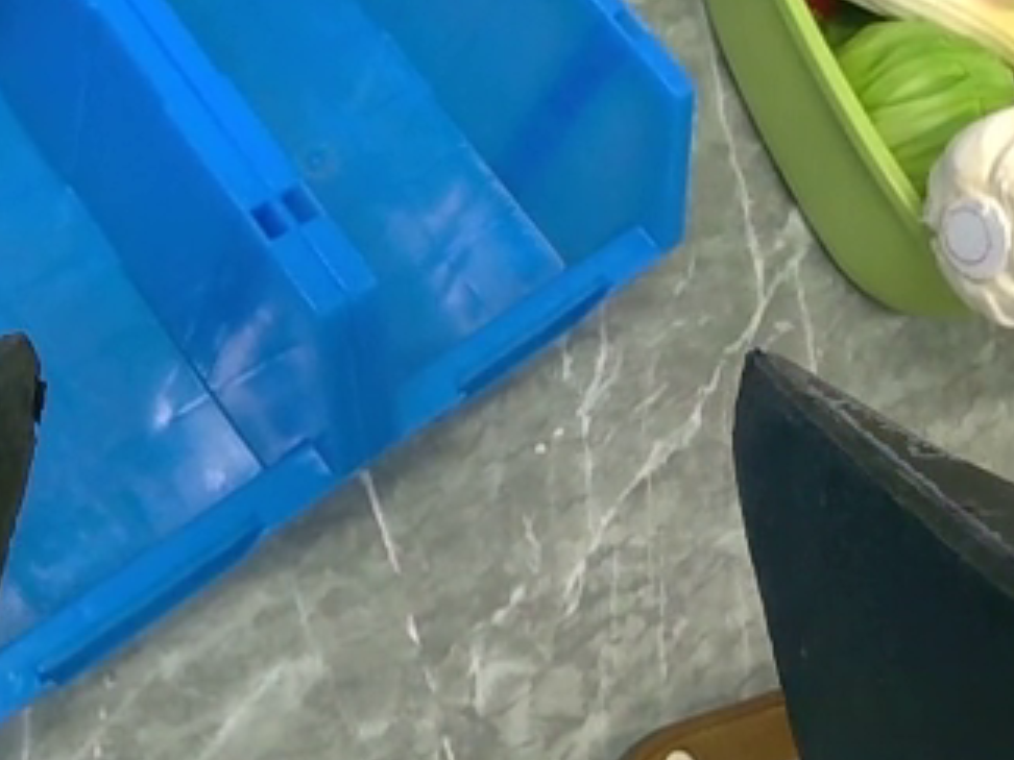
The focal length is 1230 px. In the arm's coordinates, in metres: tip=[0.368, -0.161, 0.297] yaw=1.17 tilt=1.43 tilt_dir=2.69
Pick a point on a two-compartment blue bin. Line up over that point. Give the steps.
Two-compartment blue bin: at (173, 57)
Going straight down, the gripper lands at: (129, 725)
Offset right in the picture ≈ -0.022 m (measured parallel to the ground, though from here the point appears right of the landing spot)
Offset up in the picture ≈ 0.165 m
Picture right, in the arm's axes = (cos(yaw), sin(yaw)) = (cos(1.17), sin(1.17)) = (0.390, 0.921)
Picture up, in the arm's axes = (-sin(yaw), cos(yaw)) = (-0.921, 0.390)
Move = offset right · picture right + offset up · picture up = -0.022 · (0.390, 0.921) + 0.165 · (-0.921, 0.390) = (-0.161, 0.044) m
Target = tip + move = (0.368, -0.161) + (-0.161, 0.044) = (0.207, -0.117) m
Distance to move = √((-0.161)² + 0.044²) = 0.167 m
Lined up before the move (within 0.02 m)? 0.167 ≥ 0.02, so no
